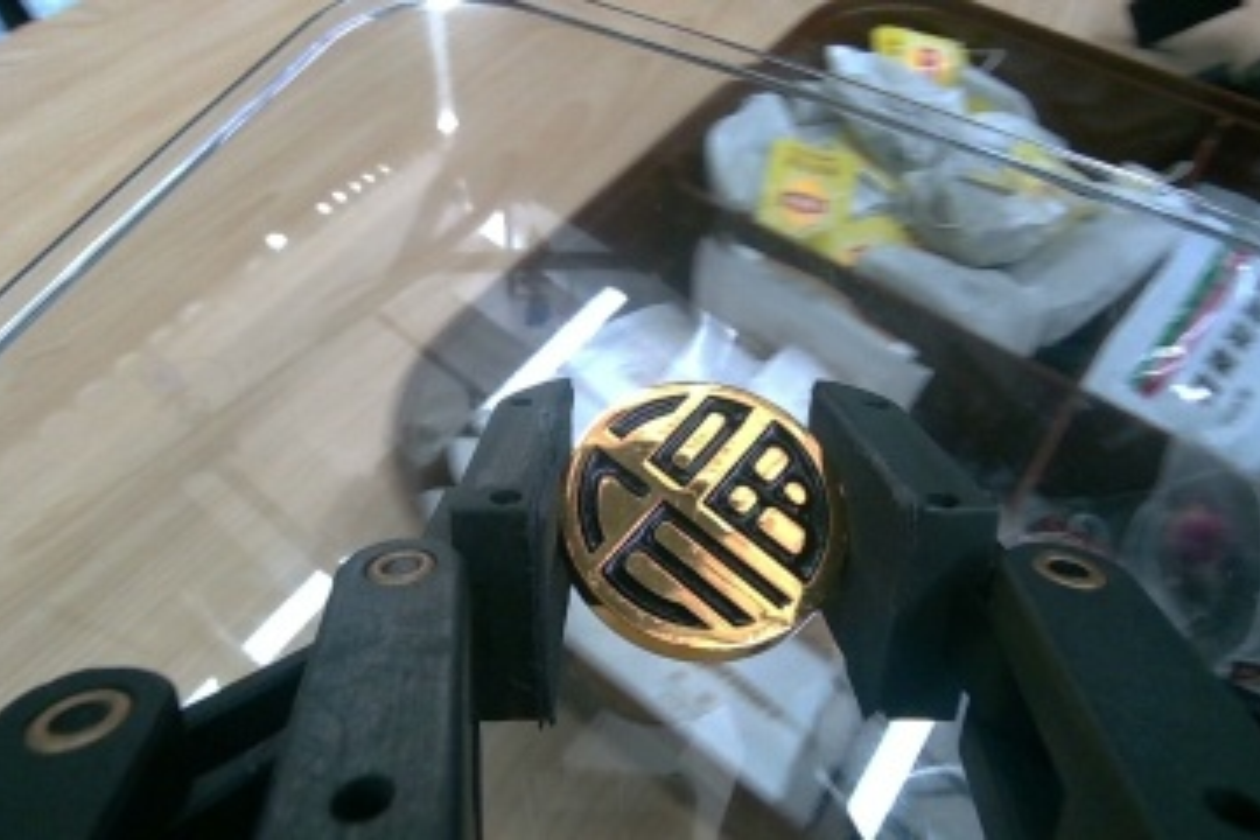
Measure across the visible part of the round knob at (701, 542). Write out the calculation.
Physical size: about 3.6 cm
Opposite edges: (701, 383), (701, 659)
Size in the image = 659 - 383 = 276 px
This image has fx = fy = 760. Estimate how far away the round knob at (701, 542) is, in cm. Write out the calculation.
Distance from the camera = focal length * physical size / size in the image = 760 * 3.6 / 276 = 9.9 cm
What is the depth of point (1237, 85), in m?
0.267
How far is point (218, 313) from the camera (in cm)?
26.5
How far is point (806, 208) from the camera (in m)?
0.234
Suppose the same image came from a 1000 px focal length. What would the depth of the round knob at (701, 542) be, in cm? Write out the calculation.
Distance from the camera = focal length * physical size / size in the image = 1000 * 3.6 / 276 = 13.0 cm
